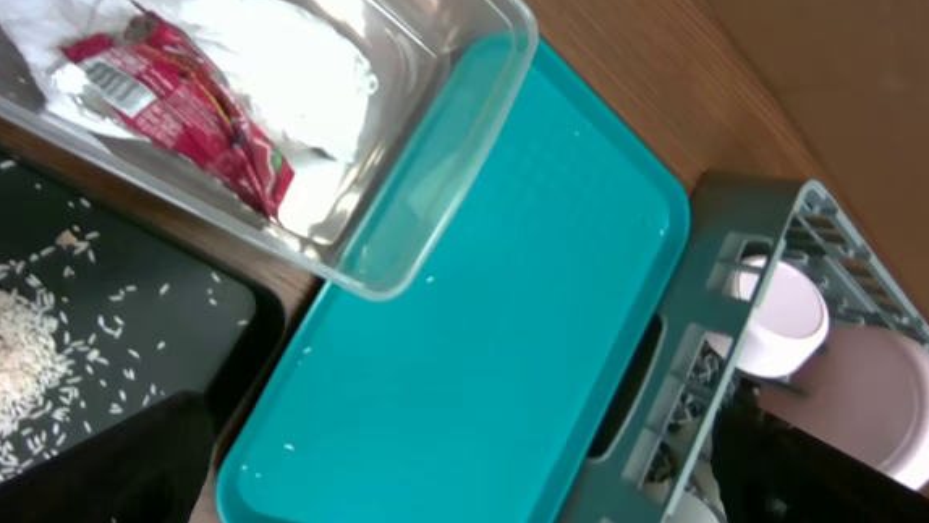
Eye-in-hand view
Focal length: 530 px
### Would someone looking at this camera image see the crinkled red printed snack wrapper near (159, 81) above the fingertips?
yes

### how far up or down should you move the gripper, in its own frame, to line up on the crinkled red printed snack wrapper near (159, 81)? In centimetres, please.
2.8 up

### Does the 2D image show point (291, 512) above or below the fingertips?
below

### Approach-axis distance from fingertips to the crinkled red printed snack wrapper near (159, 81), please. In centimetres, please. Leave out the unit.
18.7

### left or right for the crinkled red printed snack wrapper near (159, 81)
left

